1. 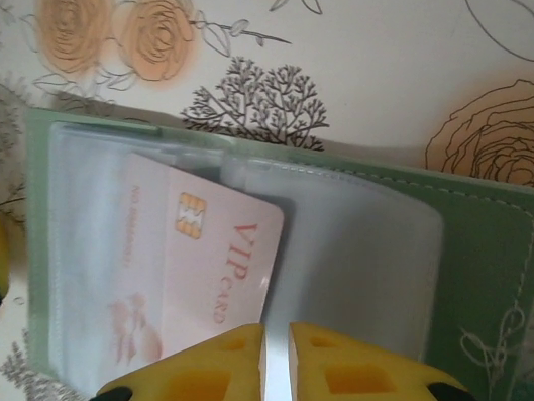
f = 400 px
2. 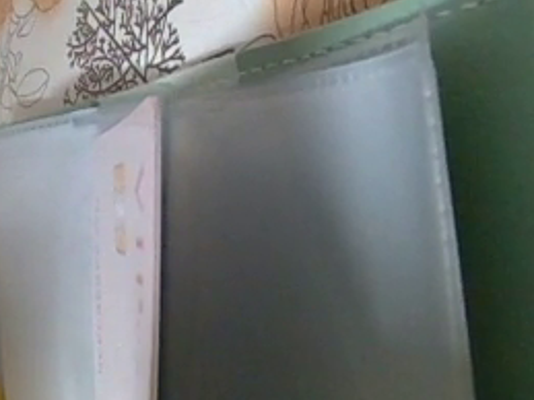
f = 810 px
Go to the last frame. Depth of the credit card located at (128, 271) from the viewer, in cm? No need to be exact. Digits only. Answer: 12
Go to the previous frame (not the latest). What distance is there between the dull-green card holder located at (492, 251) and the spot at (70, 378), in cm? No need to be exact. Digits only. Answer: 15
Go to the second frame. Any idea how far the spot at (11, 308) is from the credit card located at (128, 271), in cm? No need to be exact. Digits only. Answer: 5
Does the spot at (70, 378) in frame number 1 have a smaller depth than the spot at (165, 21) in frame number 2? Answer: no
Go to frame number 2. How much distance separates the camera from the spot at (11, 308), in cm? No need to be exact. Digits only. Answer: 15
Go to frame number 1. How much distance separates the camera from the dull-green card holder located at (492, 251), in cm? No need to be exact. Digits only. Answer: 8
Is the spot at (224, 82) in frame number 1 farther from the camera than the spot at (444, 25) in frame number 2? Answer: yes
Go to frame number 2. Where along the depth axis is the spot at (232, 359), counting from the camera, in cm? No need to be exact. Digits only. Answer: 10
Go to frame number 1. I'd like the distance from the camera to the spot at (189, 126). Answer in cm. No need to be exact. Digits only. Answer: 12
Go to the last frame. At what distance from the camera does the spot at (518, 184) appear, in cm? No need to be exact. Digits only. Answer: 7
